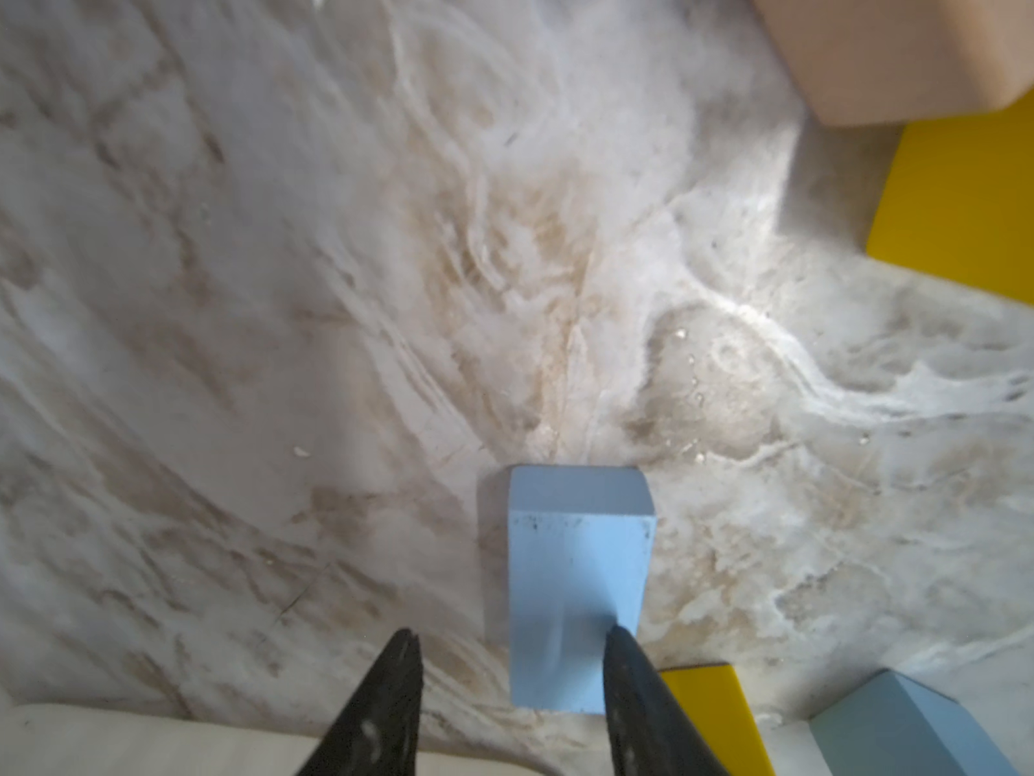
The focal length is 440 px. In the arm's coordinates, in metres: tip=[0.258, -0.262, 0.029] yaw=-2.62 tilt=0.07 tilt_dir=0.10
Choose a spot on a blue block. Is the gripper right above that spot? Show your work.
Blue block: pixel (573, 578)
Going straight down, the gripper lands at: (516, 641)
Error right in the picture ~ 0.012 m
Error up in the picture ~ 0.019 m
Picture right, in the arm's axes = (cos(yaw), sin(yaw)) = (cos(-2.62), sin(-2.62)) = (-0.867, -0.498)
Picture up, in the arm's axes = (-sin(yaw), cos(yaw)) = (0.498, -0.867)
Move = error right * picture right + error up * picture up = 0.012 * (-0.867, -0.498) + 0.019 * (0.498, -0.867) = (-0.001, -0.022) m
New position = tip + move = (0.258, -0.262) + (-0.001, -0.022) = (0.257, -0.284) m
Length of the move = sqrt((-0.001)**2 + (-0.022)**2) = 0.022 m
Lined up (within 0.02 m)? 0.022 >= 0.02, so no
